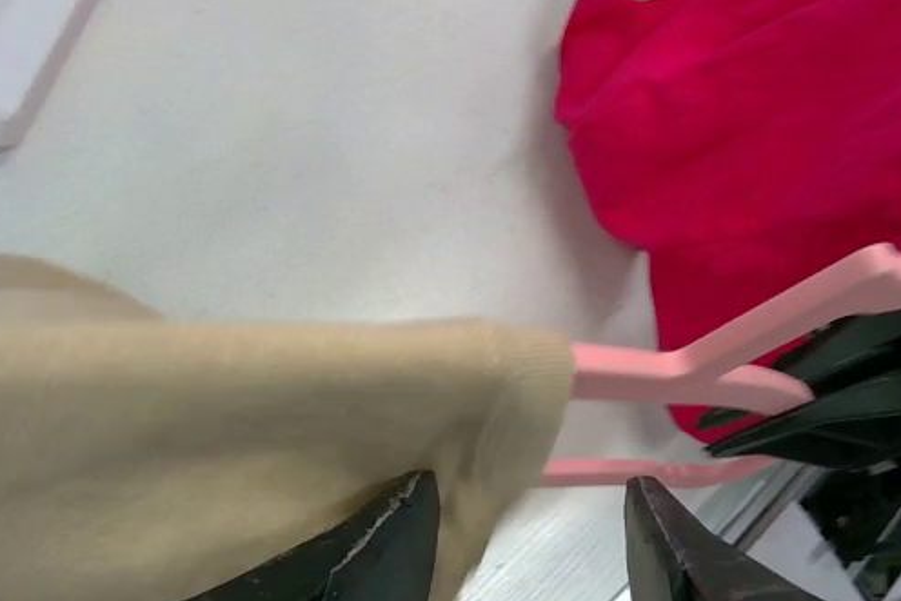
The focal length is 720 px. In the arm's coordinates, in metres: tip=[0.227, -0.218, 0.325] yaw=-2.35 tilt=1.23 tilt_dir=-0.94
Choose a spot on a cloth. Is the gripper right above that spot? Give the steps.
Cloth: pixel (769, 120)
Where the gripper would land: (524, 492)
Gap right in the image ≈ 0.192 m
Gap up in the image ≈ 0.253 m
Image right, in the arm's axes = (cos(yaw), sin(yaw)) = (cos(-2.35), sin(-2.35)) = (-0.703, -0.711)
Image up, in the arm's axes = (-sin(yaw), cos(yaw)) = (0.711, -0.703)
Move = gap right * image right + gap up * image up = 0.192 * (-0.703, -0.711) + 0.253 * (0.711, -0.703) = (0.045, -0.314) m
Goal = tip + move = (0.227, -0.218) + (0.045, -0.314) = (0.272, -0.532) m
Distance to move = sqrt(0.045^2 + (-0.314)^2) = 0.317 m
Lined up (within 0.02 m)? 0.317 >= 0.02, so no
